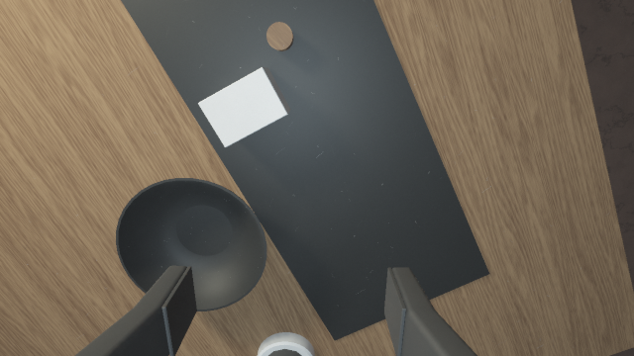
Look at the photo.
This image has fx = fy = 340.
the bowl at [193, 239] z distance from camera	0.465m
the block at [245, 106] observed depth	0.364m
sensor-to-cylinder at [279, 37] distance	0.373m
point [223, 62] depth (from camera)	0.402m
3D distance between the block at [245, 106] and the cylinder at [279, 37]	0.087m
closest between point [186, 97] and point [620, 38]	point [186, 97]
distance between point [14, 352] and the bowl at [193, 239]	0.357m
greater camera distance (point [370, 82], point [14, 352])	point [14, 352]
